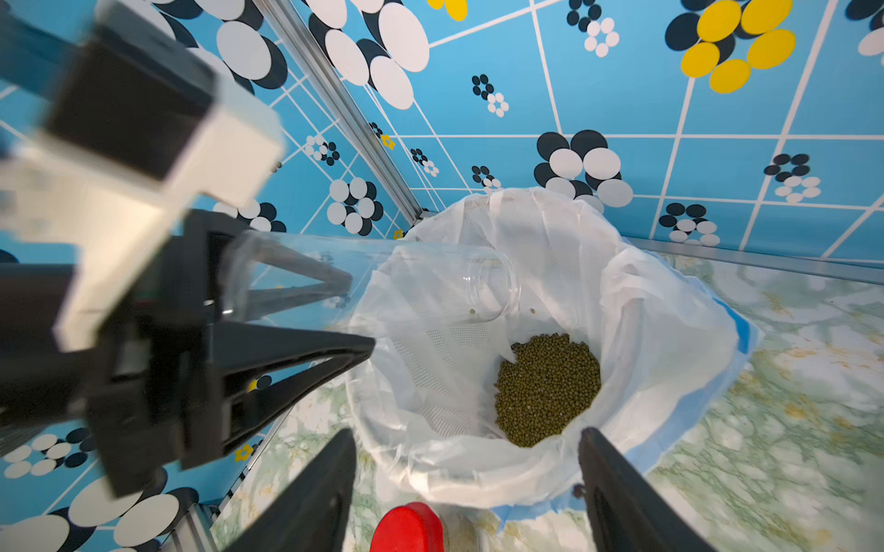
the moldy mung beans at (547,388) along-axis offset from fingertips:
25.0 cm
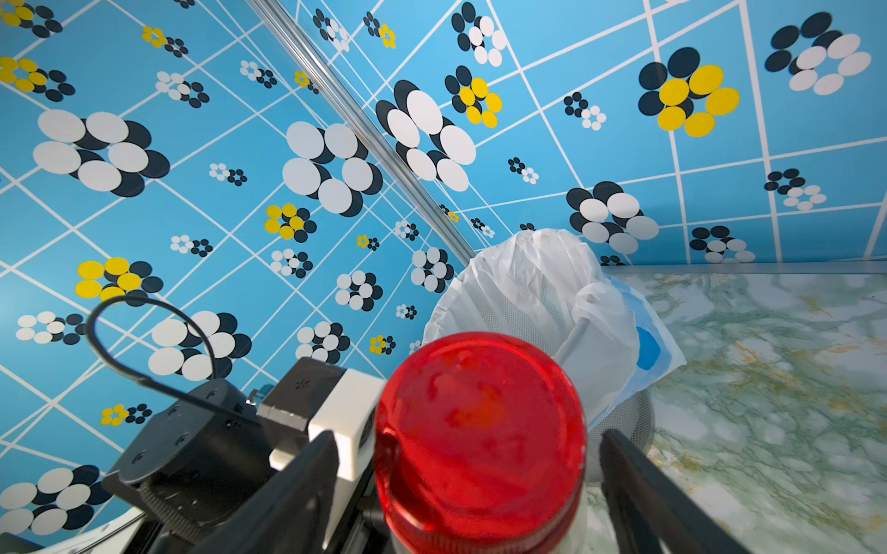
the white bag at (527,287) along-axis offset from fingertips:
34.9 cm
